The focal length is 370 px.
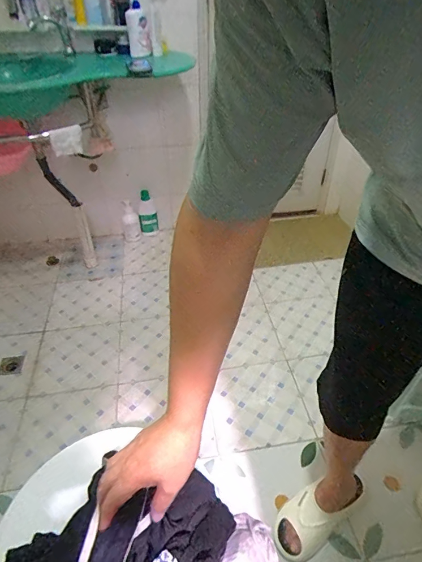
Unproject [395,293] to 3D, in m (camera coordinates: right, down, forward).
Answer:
(0.314, 0.022, 0.621)

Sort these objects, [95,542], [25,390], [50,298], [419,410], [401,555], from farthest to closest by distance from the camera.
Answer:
1. [50,298]
2. [25,390]
3. [419,410]
4. [401,555]
5. [95,542]

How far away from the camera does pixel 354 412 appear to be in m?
0.682

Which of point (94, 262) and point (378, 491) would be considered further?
point (94, 262)

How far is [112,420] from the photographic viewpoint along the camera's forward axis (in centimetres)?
114.5

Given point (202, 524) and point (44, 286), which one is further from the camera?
point (44, 286)

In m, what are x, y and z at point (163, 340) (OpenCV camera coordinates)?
(-0.174, 0.220, 1.348)

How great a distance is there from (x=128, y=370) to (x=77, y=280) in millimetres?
590

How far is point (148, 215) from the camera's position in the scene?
1.827m

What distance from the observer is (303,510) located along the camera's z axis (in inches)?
34.48

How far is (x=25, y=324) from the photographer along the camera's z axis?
1456 mm

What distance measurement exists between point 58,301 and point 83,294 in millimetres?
103

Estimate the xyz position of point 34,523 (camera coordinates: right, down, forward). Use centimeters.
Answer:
(-26.5, 36.4, 54.8)

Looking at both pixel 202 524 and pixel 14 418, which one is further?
pixel 14 418

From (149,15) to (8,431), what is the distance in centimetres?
143.9

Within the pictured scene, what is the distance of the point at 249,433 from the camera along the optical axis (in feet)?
3.568

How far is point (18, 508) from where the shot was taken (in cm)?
56.2

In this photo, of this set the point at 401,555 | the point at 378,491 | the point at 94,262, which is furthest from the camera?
the point at 94,262

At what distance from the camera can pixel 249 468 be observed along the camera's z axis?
1006mm

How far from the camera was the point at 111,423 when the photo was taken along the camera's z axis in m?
1.137

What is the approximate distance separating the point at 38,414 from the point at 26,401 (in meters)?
0.080

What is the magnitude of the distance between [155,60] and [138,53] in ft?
0.212

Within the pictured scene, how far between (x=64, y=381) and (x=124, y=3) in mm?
1301
